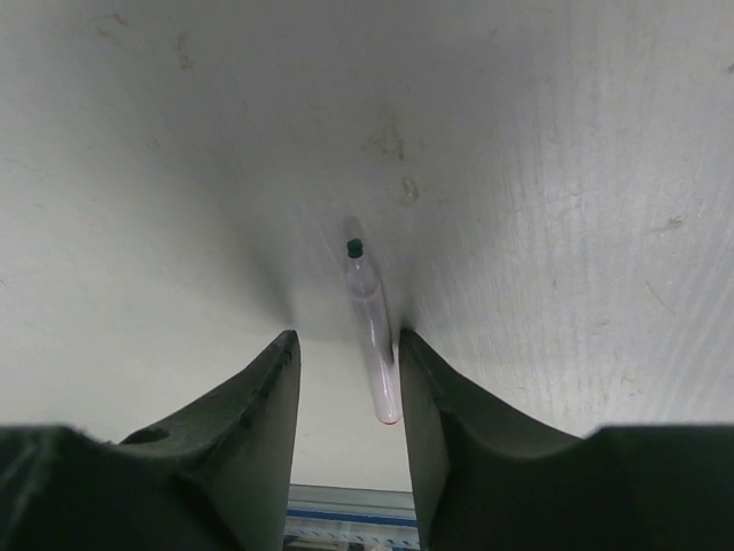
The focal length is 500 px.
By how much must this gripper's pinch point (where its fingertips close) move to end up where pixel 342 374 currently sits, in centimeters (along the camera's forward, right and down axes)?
(2.5, -0.4, 1.6)

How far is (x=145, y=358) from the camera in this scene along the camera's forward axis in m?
0.188

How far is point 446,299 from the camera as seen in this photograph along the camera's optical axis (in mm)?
134

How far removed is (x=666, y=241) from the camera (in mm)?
109

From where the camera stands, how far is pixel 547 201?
0.106 meters

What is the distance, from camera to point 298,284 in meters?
0.139

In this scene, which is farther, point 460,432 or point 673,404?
point 673,404

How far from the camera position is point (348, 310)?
14.5cm

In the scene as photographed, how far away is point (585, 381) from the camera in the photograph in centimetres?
15.5

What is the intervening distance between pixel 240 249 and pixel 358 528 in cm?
23.7

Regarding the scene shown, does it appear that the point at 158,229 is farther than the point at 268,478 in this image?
Yes

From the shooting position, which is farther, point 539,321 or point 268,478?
point 539,321

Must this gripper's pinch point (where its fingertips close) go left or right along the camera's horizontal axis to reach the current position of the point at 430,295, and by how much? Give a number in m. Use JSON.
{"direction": "right", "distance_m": 0.022}

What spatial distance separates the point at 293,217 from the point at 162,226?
0.037 m

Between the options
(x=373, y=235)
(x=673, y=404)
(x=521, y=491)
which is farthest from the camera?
(x=673, y=404)

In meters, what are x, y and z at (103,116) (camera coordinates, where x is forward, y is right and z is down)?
(0.106, -0.057, -0.034)

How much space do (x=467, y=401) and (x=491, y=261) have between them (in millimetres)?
43

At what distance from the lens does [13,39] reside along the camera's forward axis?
0.095m

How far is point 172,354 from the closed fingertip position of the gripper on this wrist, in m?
0.075

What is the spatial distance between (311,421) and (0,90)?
0.509ft

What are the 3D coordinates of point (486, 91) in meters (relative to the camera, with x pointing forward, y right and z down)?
(0.090, 0.022, -0.033)

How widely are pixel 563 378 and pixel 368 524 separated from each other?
19.7cm

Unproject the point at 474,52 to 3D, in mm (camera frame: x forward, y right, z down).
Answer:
(85, 18, -38)

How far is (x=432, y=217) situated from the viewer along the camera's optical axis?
0.113 meters

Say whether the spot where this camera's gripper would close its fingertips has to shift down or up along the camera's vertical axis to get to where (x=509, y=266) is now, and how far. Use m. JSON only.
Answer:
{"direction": "up", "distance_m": 0.021}

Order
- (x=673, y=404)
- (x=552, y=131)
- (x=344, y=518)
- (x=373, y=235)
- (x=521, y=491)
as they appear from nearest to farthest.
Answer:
1. (x=521, y=491)
2. (x=552, y=131)
3. (x=373, y=235)
4. (x=673, y=404)
5. (x=344, y=518)

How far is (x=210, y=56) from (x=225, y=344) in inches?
4.10
